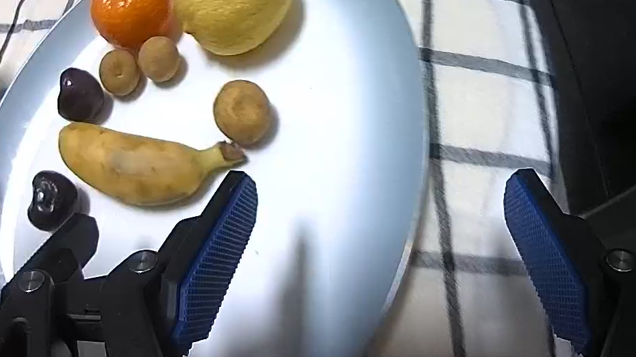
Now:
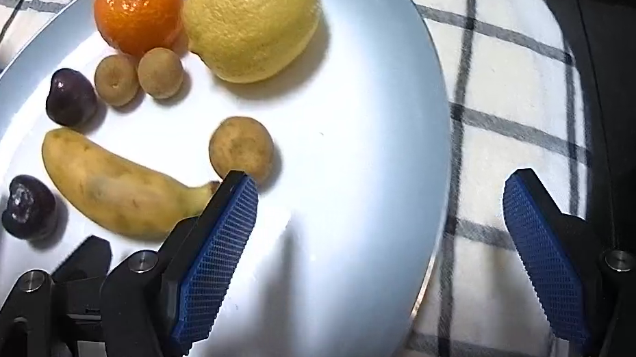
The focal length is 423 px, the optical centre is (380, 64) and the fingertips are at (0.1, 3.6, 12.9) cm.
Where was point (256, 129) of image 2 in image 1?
[252, 88]
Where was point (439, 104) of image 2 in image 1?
[410, 52]
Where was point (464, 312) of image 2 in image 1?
[461, 227]
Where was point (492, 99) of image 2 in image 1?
[457, 40]
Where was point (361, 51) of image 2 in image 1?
[335, 13]
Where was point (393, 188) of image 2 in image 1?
[379, 122]
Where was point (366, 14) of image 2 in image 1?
out of view
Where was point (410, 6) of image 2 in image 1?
out of view
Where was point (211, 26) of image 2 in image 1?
[202, 4]
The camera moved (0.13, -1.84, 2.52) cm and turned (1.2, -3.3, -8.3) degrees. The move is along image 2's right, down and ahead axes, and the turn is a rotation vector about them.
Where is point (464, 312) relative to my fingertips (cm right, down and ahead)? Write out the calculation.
Same point in image 1: (461, 227)
Lens distortion: too large to triangulate
Depth ≈ 14.5 cm
Right of the camera ≈ 3.4 cm
Down from the camera ≈ 9.9 cm
Offset = (right, down, depth) − fingertips = (3.4, 9.9, 14.5) − (0.1, 3.6, 12.9) = (3.3, 6.3, 1.6) cm
If I closed now, would that point be between the fingertips? no
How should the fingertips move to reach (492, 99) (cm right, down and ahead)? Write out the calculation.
Same point in image 1: (457, 40)
Lens distortion: small
With the camera's turn undone = (457, 40) rotated by (-1.2, 3.3, 8.3) degrees = (484, 62)
Parallax in y = 62 − 99 = -37 px
Pixels from centre = 62 − 64 = -2 px
Depth = (focal length × move down − pixels from centre × move ahead) ÷ parallax = (423 × (-1.84) − (-2) × 2.52) ÷ (-37) = (-778.32 − (-5.04)) ÷ (-37) = -773.28 ÷ (-37) = 20.9 cm
Right of the camera ≈ 5.7 cm
Down from the camera ≈ 1.8 cm
Offset = (right, down, depth) − fingertips = (5.7, 1.8, 20.9) − (0.1, 3.6, 12.9) = (5.6, -1.8, 8.0) cm
If I closed now, would that point be between the fingertips? no
